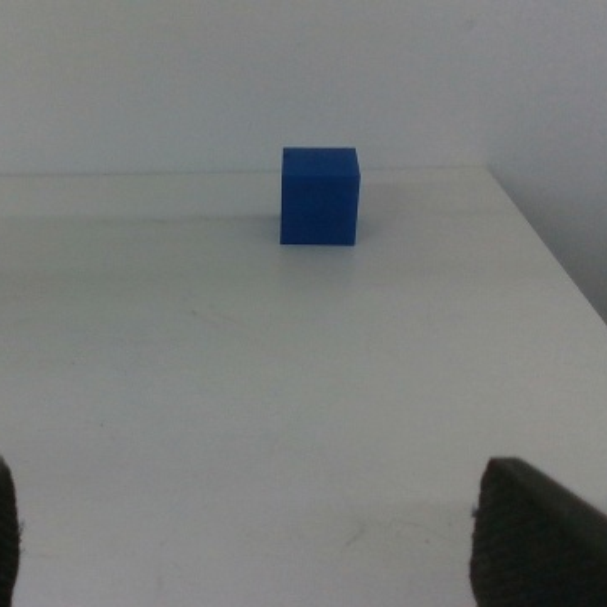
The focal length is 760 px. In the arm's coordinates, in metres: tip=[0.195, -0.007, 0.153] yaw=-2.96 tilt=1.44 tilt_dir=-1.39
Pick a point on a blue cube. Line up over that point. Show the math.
Blue cube: at (319, 196)
Going straight down, the gripper lands: below the image
Gap right in the image ≈ 0.063 m
Gap up in the image ≈ 0.384 m
Image right, in the arm's axes = (cos(yaw), sin(yaw)) = (cos(-2.96), sin(-2.96)) = (-0.984, -0.181)
Image up, in the arm's axes = (-sin(yaw), cos(yaw)) = (0.181, -0.984)
Move = gap right · image right + gap up · image up = 0.063 · (-0.984, -0.181) + 0.384 · (0.181, -0.984) = (0.008, -0.389) m
New position = tip + move = (0.195, -0.007) + (0.008, -0.389) = (0.203, -0.396) m
Distance to move = √(0.008² + (-0.389)²) = 0.389 m
Already lined up (within 0.02 m)? 0.389 ≥ 0.02, so no
